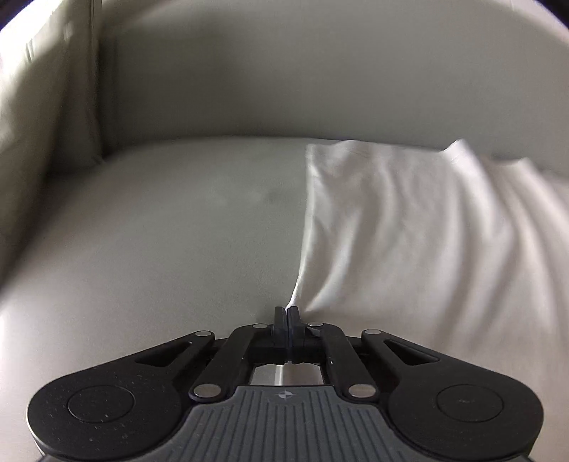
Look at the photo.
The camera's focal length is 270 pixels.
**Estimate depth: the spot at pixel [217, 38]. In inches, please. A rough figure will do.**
13 inches

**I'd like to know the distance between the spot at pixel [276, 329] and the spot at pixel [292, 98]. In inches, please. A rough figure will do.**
14 inches

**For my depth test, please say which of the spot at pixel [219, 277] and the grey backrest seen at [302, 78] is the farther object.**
the grey backrest seen at [302, 78]

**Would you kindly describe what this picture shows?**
A white cloth lies draped over what looks like a grey sofa seat, with the black fingers of a gripper at the bottom of the view.

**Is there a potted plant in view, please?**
No, there isn't.

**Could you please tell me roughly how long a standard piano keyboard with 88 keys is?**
About 1.2 metres.

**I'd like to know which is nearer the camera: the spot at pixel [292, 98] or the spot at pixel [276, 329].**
the spot at pixel [276, 329]

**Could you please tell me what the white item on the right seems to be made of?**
It seems to be made of soft fabric.

